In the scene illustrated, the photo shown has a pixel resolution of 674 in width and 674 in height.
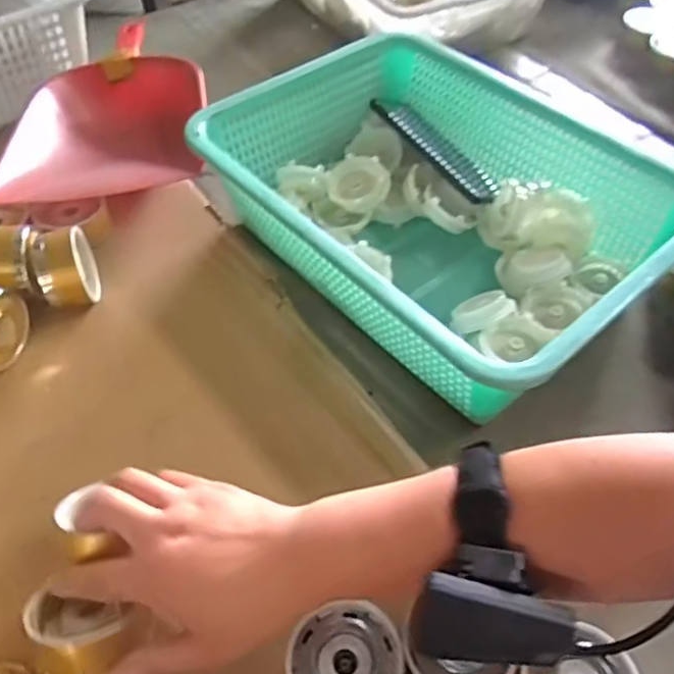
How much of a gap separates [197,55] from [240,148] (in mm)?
314

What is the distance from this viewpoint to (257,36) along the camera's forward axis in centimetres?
86.5

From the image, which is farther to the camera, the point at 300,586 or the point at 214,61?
the point at 214,61

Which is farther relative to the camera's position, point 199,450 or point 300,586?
point 199,450

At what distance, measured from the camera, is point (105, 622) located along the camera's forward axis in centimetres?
36.7

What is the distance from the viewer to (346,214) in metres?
0.629

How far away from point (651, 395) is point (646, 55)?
0.478 m

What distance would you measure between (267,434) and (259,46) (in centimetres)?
58.6

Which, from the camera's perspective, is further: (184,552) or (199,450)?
(199,450)

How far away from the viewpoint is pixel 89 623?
0.368m

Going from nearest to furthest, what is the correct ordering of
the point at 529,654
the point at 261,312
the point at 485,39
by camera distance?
the point at 529,654 → the point at 261,312 → the point at 485,39

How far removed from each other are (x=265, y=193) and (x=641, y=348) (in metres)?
0.351

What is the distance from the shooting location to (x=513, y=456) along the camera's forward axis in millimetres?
341

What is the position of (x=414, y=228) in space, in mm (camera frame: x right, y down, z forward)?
(79, -110, 629)

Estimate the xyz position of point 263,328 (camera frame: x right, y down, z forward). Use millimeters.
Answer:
(-65, -7, 557)

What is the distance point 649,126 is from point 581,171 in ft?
0.632

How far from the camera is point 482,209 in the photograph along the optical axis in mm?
616

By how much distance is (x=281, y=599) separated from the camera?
33.6 centimetres

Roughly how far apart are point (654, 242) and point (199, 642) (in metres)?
0.466

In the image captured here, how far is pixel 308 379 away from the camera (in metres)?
0.527

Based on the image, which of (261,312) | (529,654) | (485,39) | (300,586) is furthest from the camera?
(485,39)

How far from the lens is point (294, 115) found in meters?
0.640

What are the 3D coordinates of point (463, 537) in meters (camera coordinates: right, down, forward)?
(0.064, 0.102, 0.318)
